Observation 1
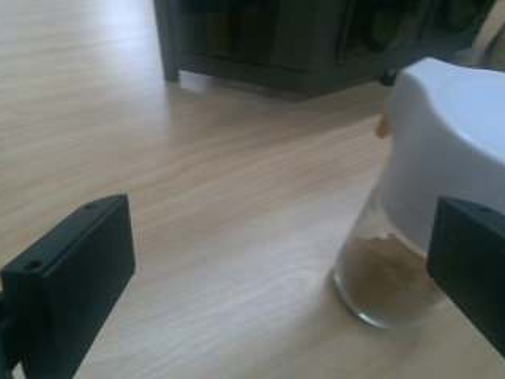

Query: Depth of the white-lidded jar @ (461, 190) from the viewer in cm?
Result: 9.7 cm.
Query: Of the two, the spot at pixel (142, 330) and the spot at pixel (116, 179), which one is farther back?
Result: The spot at pixel (116, 179).
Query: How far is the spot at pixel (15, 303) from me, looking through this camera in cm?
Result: 6.1 cm.
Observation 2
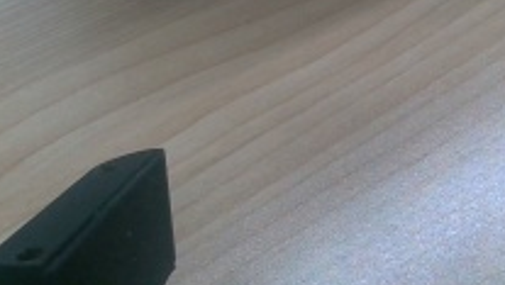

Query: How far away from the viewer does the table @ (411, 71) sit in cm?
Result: 13.6 cm.
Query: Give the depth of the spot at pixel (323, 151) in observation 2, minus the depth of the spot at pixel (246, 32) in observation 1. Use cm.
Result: -14.6 cm.
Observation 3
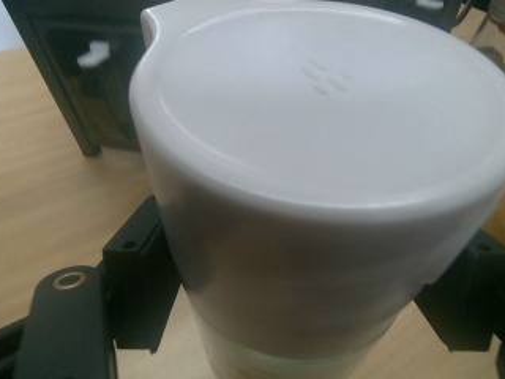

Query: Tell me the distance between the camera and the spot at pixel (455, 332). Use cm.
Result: 7.4 cm.
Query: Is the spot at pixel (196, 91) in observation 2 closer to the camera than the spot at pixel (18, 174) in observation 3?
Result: Yes.
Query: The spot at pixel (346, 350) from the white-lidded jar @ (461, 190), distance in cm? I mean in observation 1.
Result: 11.1 cm.
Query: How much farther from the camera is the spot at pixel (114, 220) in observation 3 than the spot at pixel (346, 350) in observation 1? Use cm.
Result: 7.5 cm.
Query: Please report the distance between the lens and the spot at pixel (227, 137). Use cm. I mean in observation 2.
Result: 13.6 cm.
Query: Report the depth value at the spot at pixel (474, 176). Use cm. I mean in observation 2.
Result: 11.5 cm.
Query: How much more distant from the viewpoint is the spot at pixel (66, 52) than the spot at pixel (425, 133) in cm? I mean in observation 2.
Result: 4.0 cm.
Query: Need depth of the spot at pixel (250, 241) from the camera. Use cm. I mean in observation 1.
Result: 21.1 cm.
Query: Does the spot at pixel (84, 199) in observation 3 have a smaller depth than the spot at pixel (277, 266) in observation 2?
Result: No.
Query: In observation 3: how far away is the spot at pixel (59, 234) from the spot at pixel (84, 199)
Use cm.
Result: 3.2 cm.
